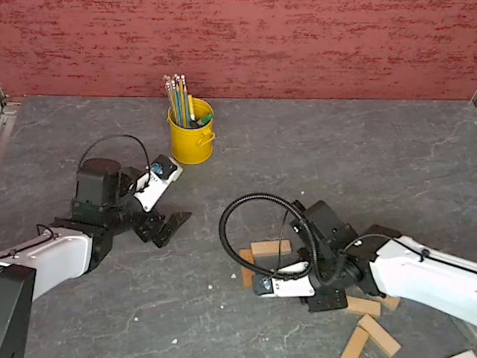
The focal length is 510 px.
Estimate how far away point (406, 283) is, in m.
0.594
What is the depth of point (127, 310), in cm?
91.1
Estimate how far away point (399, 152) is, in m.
1.151
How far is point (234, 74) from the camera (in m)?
1.206
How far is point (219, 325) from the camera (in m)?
0.892
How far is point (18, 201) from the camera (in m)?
1.054
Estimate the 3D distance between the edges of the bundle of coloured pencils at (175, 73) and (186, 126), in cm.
11.3
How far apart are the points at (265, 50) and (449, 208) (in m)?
0.516
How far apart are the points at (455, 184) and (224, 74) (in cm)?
57.0
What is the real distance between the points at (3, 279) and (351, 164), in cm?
81.5
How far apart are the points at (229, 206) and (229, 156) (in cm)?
41.6
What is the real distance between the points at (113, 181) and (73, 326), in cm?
30.6
